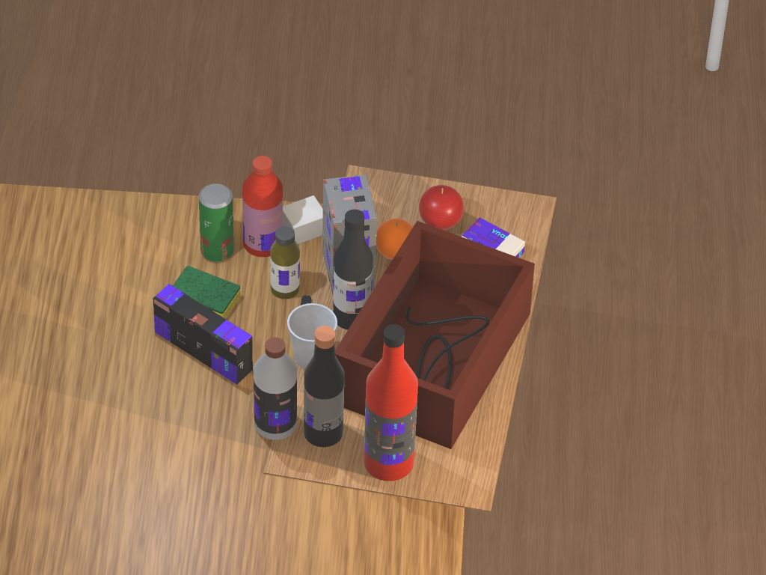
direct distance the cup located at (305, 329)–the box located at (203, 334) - 0.17 m
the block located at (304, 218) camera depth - 4.79 m
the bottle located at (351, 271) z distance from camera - 4.59 m
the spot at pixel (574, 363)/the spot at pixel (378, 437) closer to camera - The spot at pixel (378, 437)
